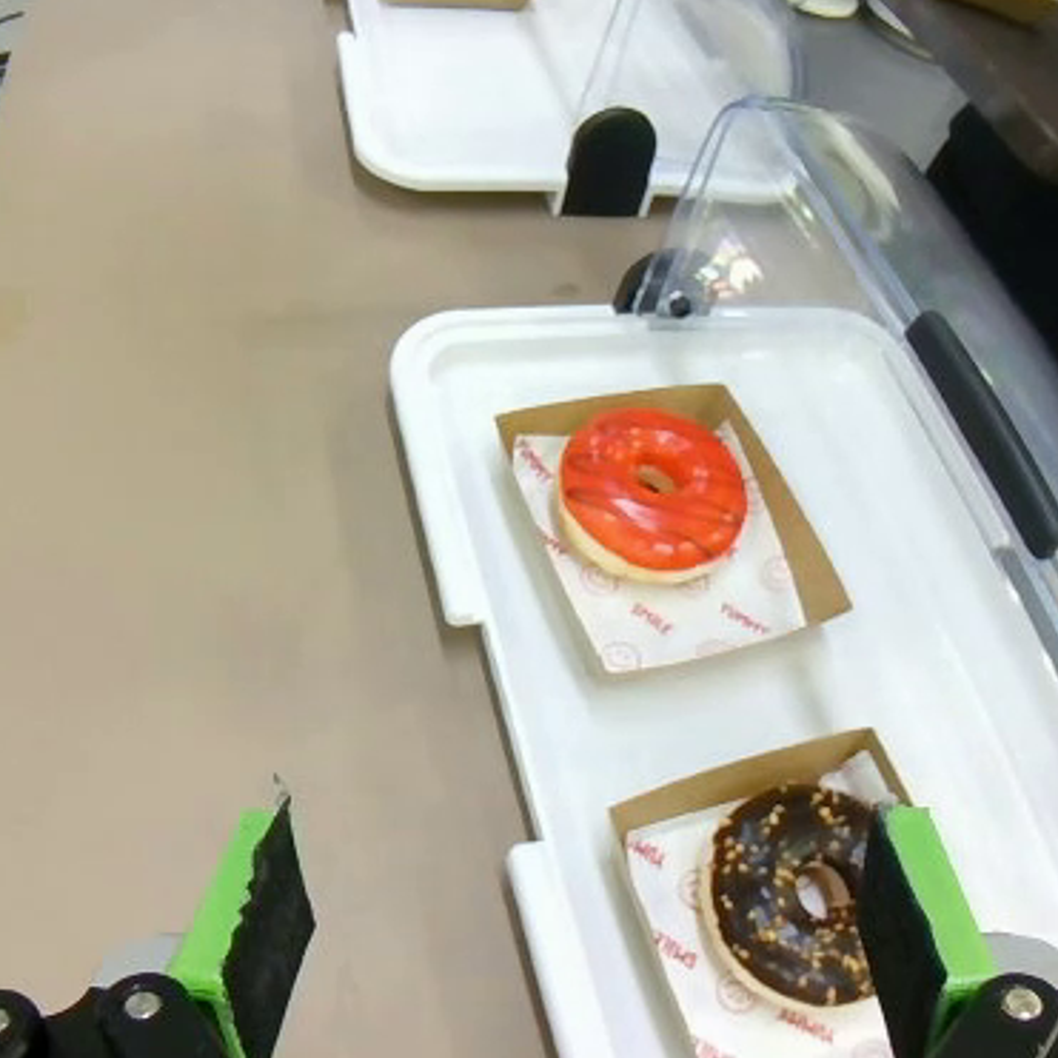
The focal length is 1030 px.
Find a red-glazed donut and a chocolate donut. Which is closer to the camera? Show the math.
Red-glazed donut: pixel (651, 486), depth ≈ 47.6 cm
Chocolate donut: pixel (791, 834), depth ≈ 39.0 cm
Depths: 39.0 < 47.6
Answer: chocolate donut
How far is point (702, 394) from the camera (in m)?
0.520
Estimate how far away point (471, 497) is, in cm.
47.5
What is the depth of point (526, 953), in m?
0.377
